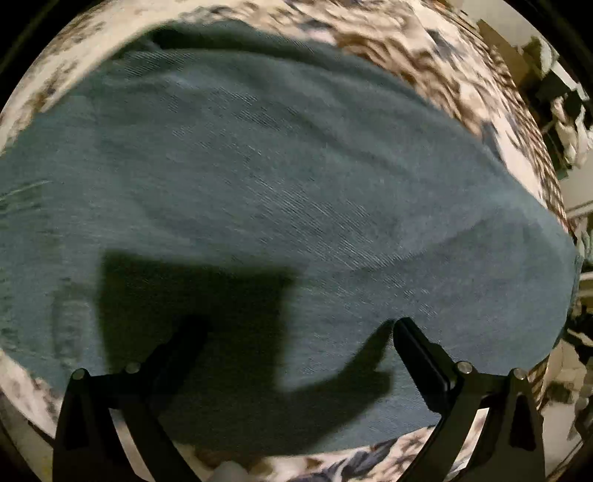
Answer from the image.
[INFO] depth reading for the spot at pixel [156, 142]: 13.3 centimetres
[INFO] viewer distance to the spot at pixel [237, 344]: 14.5 centimetres
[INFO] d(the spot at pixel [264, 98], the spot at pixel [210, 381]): 21.9 centimetres
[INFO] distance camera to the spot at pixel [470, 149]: 16.0 centimetres
